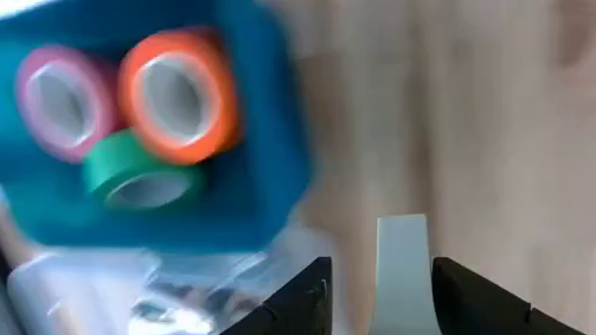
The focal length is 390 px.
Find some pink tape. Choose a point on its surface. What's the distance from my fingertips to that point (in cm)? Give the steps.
Where the fingertips would meet: at (385, 283), depth ≈ 11.0 cm
Pink tape: at (64, 83), depth ≈ 21.1 cm
Forward = object depth − fingertip depth = 21.1 − 11.0 = 10.1 cm
Right of the fingertips ≈ -16.9 cm
Down from the fingertips ≈ -9.3 cm
Total distance = √(forward² + right² + down²) = √(10.1² + (-16.9)² + (-9.3)²) = 21.8 cm
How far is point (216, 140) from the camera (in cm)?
18.8
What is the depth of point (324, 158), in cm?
23.1
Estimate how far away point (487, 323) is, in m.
0.072
